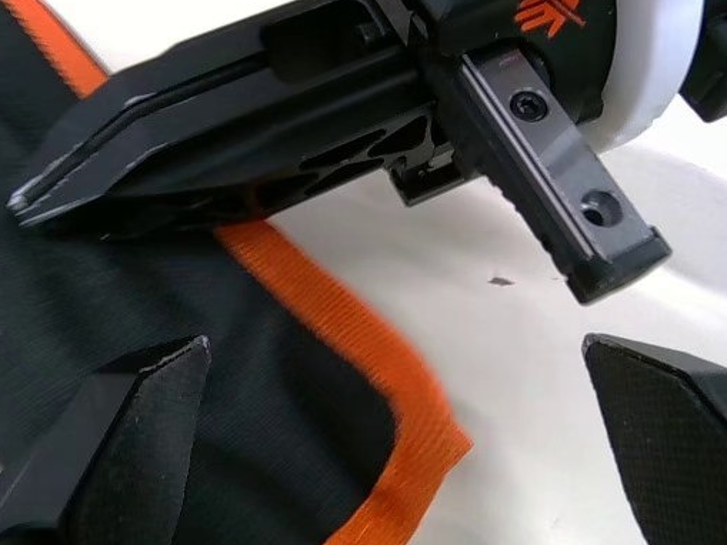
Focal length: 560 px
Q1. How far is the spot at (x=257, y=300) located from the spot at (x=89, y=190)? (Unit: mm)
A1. approx. 42 millimetres

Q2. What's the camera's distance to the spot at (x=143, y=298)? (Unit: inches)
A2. approx. 4.5 inches

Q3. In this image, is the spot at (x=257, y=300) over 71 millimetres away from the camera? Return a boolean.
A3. true

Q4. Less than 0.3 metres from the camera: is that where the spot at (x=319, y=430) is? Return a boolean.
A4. true

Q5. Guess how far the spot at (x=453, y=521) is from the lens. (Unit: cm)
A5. approx. 11.7 centimetres

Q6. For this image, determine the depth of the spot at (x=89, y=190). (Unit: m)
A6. approx. 0.101 metres

